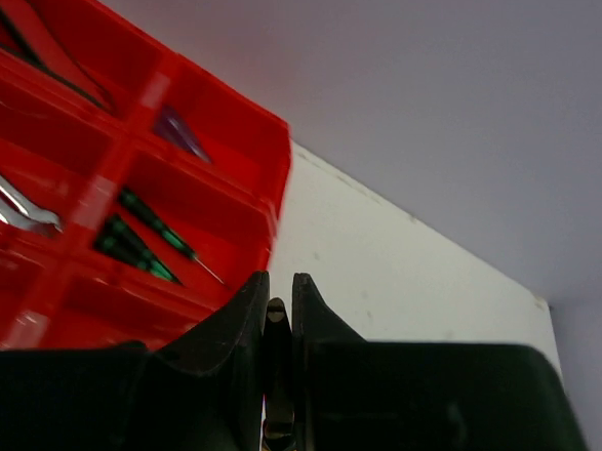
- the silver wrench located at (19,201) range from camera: 0.324 m
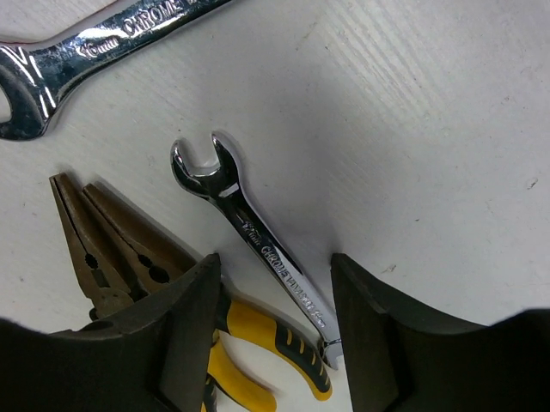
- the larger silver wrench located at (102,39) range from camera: 0.100 m
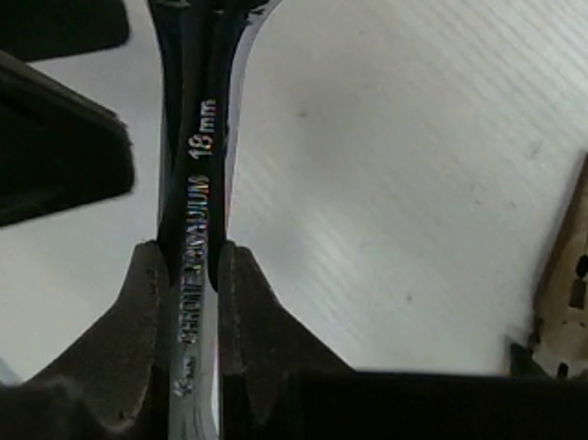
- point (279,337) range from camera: 0.096 m
